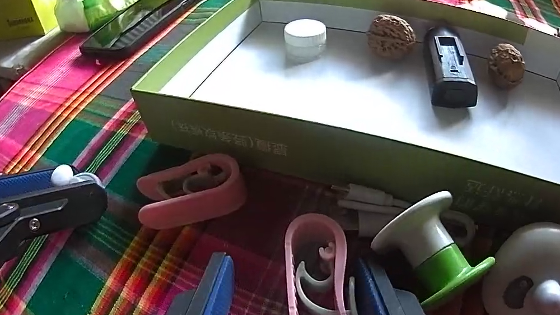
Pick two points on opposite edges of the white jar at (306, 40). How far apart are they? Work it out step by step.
Physical span ≈ 2.7 cm
Opposite edges: (284, 43), (326, 39)
Apparent span = √((326 - 284)² + (43 - 39)²) = 42 px
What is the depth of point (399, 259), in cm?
11.2
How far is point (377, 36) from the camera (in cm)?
19.6
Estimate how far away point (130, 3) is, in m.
0.309
